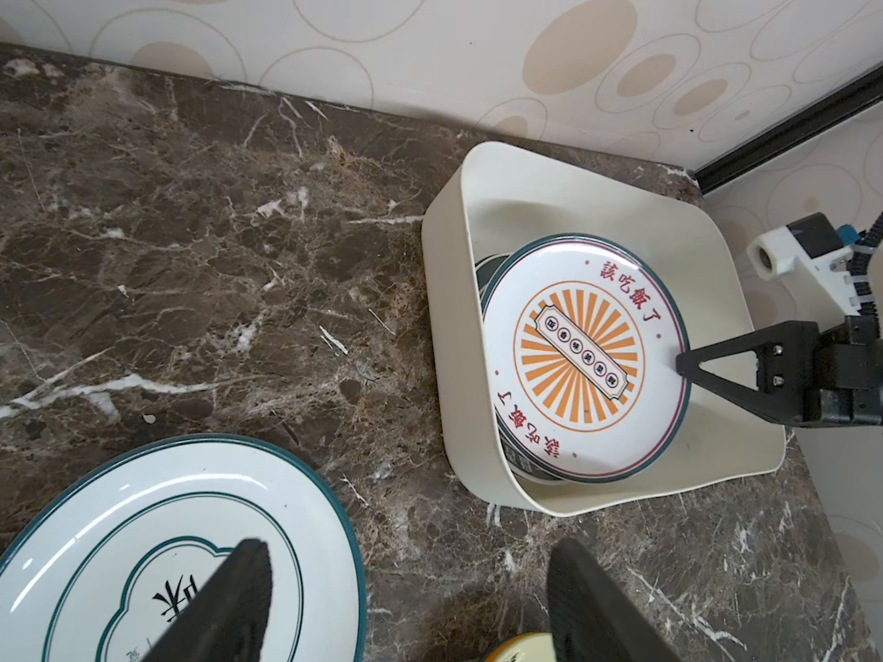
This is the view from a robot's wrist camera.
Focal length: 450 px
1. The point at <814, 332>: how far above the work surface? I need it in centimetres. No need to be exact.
17cm
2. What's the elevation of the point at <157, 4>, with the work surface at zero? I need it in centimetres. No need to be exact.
3cm
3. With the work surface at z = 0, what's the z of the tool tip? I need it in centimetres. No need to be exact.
20cm
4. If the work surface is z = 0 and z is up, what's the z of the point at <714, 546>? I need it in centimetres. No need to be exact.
0cm
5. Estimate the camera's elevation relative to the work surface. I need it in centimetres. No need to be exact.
29cm
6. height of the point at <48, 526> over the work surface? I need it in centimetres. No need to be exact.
2cm
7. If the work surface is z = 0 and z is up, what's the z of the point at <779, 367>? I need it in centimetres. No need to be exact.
14cm
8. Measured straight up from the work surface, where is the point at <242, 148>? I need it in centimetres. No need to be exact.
0cm
